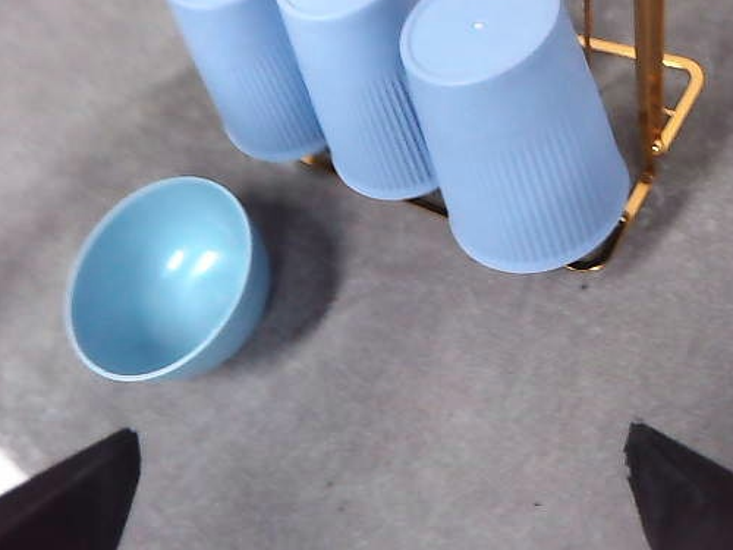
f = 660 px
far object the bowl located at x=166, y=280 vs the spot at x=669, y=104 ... the bowl located at x=166, y=280
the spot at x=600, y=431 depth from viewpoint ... 297 mm
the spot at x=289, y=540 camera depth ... 335 mm
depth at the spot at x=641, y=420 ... 292 mm
